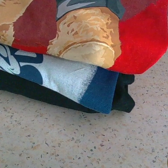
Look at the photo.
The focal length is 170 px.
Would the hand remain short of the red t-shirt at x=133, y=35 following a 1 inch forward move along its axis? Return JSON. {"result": true}
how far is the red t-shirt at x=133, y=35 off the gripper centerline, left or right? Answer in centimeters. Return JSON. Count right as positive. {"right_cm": 4}
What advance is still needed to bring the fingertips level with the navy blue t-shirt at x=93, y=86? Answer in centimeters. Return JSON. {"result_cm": 7}
